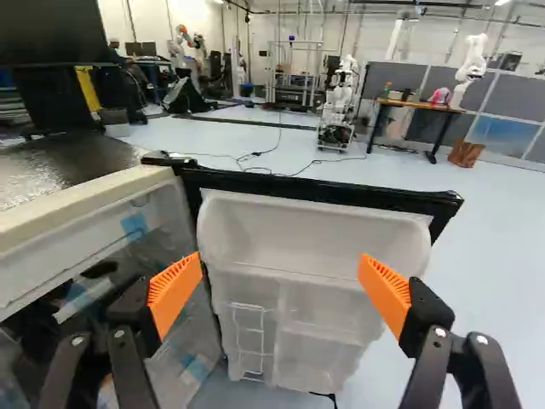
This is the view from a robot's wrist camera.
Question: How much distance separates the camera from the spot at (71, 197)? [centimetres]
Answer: about 26 centimetres

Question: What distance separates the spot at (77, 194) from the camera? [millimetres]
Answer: about 265 millimetres

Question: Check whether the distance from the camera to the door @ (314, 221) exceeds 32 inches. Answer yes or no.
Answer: no

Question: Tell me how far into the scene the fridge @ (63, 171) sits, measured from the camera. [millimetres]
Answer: about 319 millimetres

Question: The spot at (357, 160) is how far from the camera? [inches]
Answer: about 115 inches

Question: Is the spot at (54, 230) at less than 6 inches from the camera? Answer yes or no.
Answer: no

